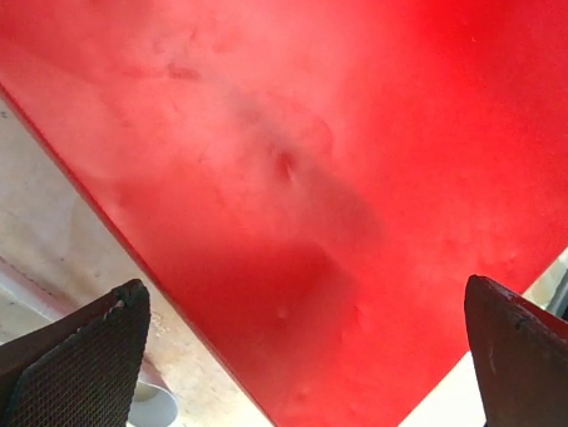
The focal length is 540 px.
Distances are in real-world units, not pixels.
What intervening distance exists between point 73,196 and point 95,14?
3.43 inches

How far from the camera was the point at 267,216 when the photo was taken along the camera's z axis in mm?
163

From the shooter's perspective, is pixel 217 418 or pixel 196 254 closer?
pixel 196 254

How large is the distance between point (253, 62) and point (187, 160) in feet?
0.111

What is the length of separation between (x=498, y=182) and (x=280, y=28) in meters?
0.102

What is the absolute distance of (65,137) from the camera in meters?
0.140

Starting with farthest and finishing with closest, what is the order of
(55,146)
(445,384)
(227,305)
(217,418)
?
(445,384), (217,418), (227,305), (55,146)

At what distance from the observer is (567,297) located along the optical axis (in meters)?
0.341

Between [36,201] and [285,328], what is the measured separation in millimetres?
103

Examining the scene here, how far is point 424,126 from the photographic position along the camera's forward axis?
0.184 m

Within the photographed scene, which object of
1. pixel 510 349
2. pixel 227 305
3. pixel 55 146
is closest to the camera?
pixel 510 349

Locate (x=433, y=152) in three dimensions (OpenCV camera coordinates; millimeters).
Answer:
(52, -21, 187)

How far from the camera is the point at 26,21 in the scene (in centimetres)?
13.2

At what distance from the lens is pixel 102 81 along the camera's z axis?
0.458 ft

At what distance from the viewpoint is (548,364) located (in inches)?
3.74

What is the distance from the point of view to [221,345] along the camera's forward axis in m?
0.163

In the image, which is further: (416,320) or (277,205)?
(416,320)

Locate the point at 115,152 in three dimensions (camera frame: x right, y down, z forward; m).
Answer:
(-0.044, -0.016, 0.144)

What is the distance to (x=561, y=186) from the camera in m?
0.216

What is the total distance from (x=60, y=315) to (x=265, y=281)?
3.43 inches

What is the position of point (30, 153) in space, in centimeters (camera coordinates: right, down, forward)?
(-9.0, -2.1, 19.7)

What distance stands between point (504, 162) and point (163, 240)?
0.130m

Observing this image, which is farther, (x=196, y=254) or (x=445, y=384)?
(x=445, y=384)
